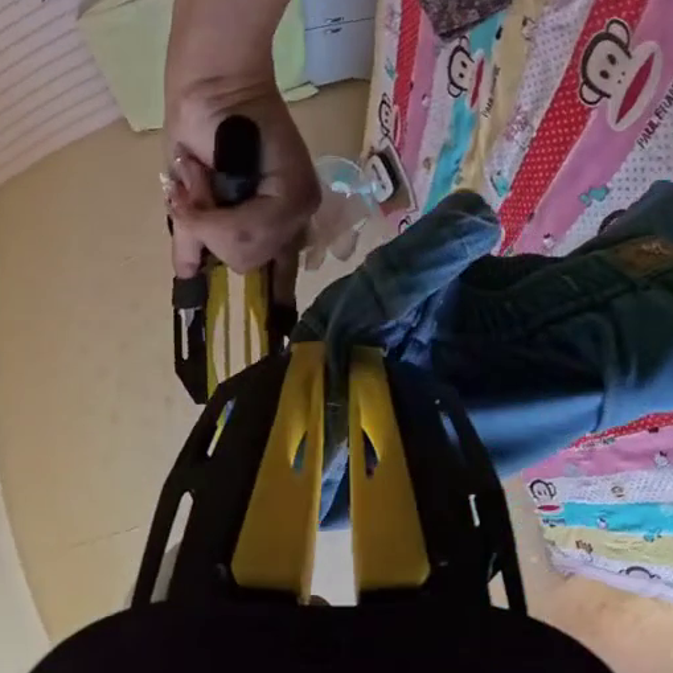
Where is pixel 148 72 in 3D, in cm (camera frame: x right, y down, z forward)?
(-106.0, -150.7, 164.8)

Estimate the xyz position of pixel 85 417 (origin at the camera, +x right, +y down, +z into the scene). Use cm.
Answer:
(-123.7, 38.4, 155.9)

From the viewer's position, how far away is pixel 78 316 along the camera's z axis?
1710mm

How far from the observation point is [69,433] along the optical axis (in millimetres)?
1537

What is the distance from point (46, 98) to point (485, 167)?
2635 millimetres

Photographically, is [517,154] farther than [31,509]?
No

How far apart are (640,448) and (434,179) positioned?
1132mm

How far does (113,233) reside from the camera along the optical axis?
1.85 metres

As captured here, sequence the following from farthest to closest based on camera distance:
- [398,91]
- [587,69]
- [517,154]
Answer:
[398,91] → [517,154] → [587,69]

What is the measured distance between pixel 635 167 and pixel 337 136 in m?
1.73

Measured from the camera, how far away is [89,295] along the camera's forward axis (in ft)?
5.72

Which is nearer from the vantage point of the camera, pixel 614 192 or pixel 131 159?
pixel 614 192

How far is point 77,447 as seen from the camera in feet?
4.98

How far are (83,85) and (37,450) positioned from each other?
2.22 metres

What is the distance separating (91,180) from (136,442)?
5.587 ft

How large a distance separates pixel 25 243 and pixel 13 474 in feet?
4.66

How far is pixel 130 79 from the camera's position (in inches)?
65.00

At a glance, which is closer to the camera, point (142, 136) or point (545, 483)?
point (545, 483)

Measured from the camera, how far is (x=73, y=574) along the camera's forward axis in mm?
1348

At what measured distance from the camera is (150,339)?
1.66 meters

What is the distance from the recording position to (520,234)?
1.01 meters

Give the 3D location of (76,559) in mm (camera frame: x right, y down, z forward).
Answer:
(-1305, 1092, 1371)

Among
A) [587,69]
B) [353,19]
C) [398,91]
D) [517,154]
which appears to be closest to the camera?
[587,69]
